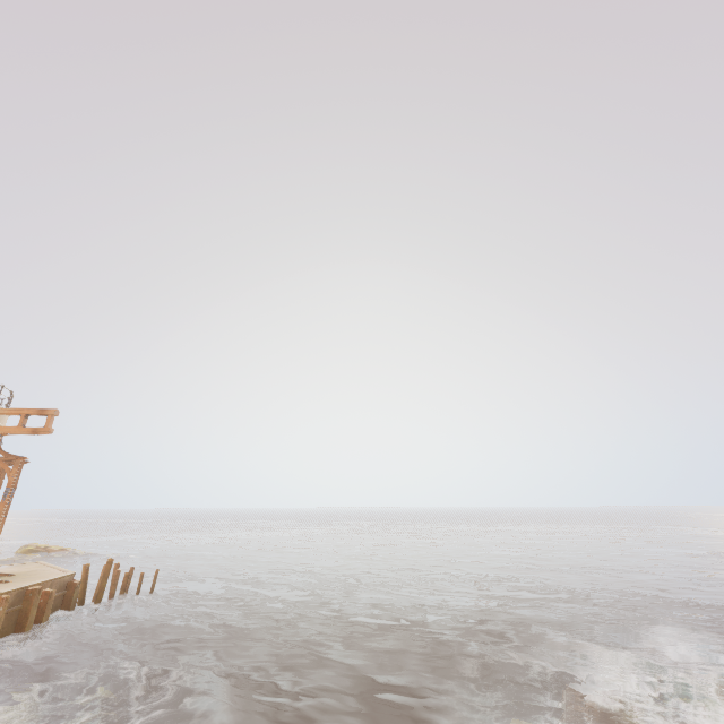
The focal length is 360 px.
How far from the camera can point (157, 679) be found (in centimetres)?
1198

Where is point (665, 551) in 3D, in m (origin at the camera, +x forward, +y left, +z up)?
(43.62, -36.60, -22.83)

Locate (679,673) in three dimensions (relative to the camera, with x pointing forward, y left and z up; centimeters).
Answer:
(1216, -1066, -1047)

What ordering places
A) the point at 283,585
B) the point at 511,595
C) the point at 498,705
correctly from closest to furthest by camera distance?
1. the point at 498,705
2. the point at 511,595
3. the point at 283,585

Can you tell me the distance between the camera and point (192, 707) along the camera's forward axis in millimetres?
10273

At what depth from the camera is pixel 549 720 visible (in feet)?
31.4

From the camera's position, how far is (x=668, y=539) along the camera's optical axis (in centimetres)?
5922

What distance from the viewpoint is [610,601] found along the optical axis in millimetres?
21312

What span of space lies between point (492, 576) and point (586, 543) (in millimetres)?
34213

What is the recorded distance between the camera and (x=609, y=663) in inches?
511

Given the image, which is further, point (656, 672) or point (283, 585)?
point (283, 585)

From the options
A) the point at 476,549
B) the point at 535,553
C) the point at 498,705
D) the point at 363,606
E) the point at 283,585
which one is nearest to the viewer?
the point at 498,705

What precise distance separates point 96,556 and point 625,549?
61268 mm

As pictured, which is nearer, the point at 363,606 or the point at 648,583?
the point at 363,606

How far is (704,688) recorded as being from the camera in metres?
11.0

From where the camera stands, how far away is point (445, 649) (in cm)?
1428

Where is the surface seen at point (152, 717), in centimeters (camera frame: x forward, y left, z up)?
(979, 567, -962)

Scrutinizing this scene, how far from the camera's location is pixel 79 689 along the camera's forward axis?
11.3 metres

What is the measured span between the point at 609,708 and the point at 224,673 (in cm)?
1148

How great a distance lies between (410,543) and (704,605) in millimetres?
38729

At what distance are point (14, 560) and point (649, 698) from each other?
4594cm

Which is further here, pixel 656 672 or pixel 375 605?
pixel 375 605

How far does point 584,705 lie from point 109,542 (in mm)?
71070
